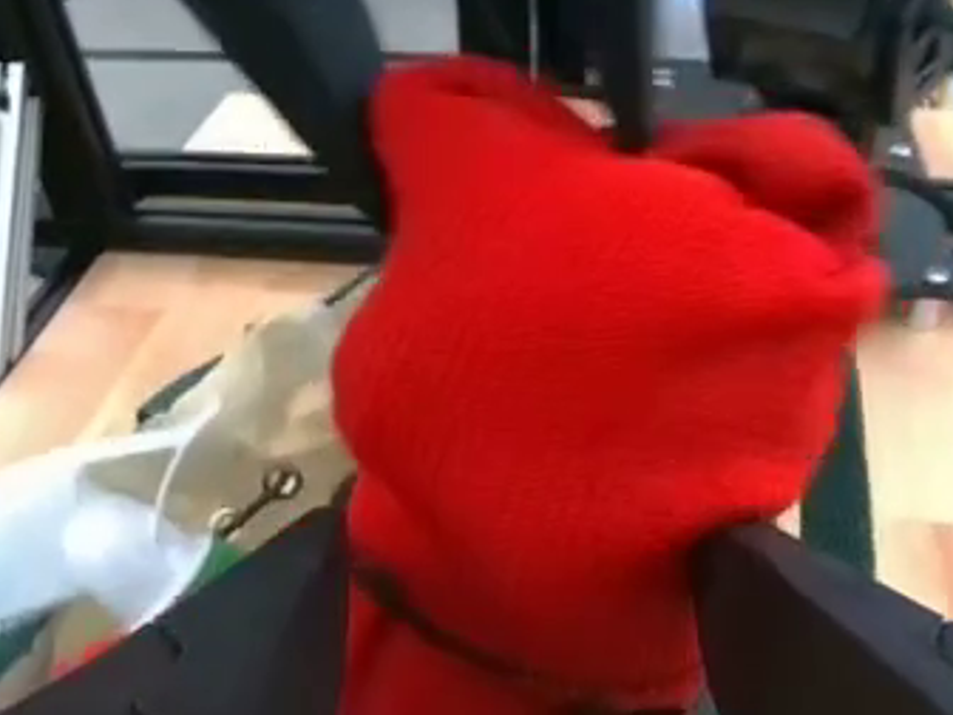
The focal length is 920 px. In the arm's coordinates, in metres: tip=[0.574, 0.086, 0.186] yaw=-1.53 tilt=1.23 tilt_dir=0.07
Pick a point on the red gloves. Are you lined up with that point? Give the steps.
Red gloves: at (577, 356)
Where the gripper would land if it went straight down: (529, 541)
Error right in the image: about 0.006 m
Error up in the image: about 0.005 m
Image right, in the arm's axes = (cos(yaw), sin(yaw)) = (cos(-1.53), sin(-1.53)) = (0.041, -0.999)
Image up, in the arm's axes = (-sin(yaw), cos(yaw)) = (0.999, 0.041)
Move = error right * image right + error up * image up = 0.006 * (0.041, -0.999) + 0.005 * (0.999, 0.041) = (0.005, -0.006) m
New position = tip + move = (0.574, 0.086) + (0.005, -0.006) = (0.579, 0.080) m
Length of the move = sqrt(0.005^2 + (-0.006)^2) = 0.008 m
Lined up (within 0.02 m)? 0.008 < 0.02, so yes
